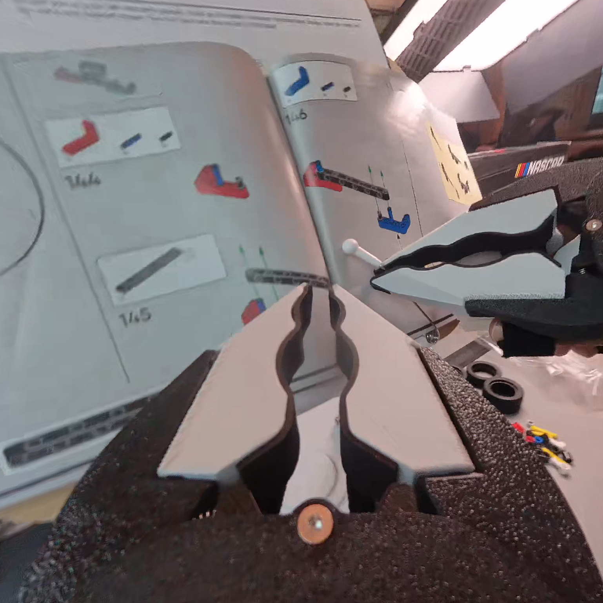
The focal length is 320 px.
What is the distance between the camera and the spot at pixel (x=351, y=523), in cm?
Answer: Measured from the camera, the spot at pixel (x=351, y=523) is 5 cm away.
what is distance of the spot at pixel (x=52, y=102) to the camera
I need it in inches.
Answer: Measured from the camera, the spot at pixel (x=52, y=102) is 6 in away.
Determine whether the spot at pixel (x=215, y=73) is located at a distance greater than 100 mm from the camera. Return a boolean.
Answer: True
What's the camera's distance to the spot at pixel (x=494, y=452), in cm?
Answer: The spot at pixel (x=494, y=452) sits 6 cm from the camera.
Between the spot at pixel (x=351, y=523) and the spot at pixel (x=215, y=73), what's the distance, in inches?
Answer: The distance of the spot at pixel (x=351, y=523) from the spot at pixel (x=215, y=73) is about 8 in.
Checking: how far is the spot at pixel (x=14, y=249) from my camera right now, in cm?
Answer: The spot at pixel (x=14, y=249) appears at a camera distance of 15 cm.
